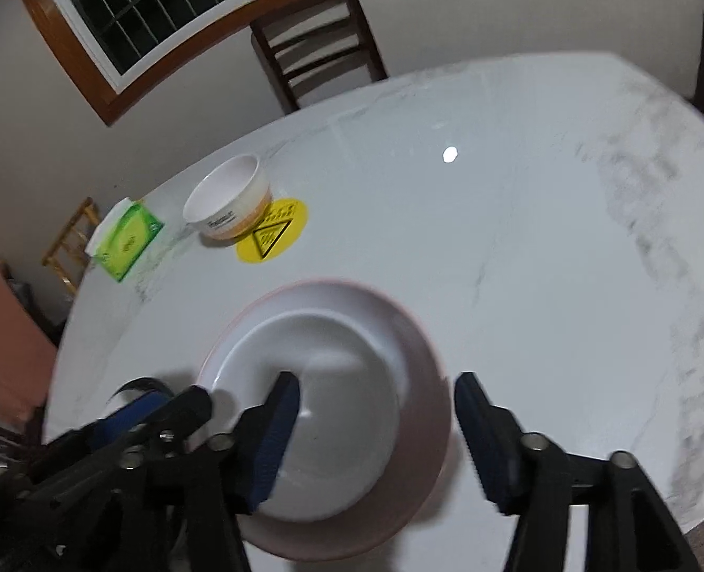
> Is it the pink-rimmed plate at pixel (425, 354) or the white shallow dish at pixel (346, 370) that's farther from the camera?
white shallow dish
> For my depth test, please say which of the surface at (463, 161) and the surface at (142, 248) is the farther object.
surface at (142, 248)
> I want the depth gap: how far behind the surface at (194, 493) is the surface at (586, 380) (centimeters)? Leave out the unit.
11.2
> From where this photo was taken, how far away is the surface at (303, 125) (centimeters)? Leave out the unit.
50.5
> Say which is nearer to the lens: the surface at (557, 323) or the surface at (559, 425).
surface at (559, 425)
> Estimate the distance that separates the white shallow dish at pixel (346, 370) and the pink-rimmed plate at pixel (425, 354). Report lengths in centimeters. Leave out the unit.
4.9
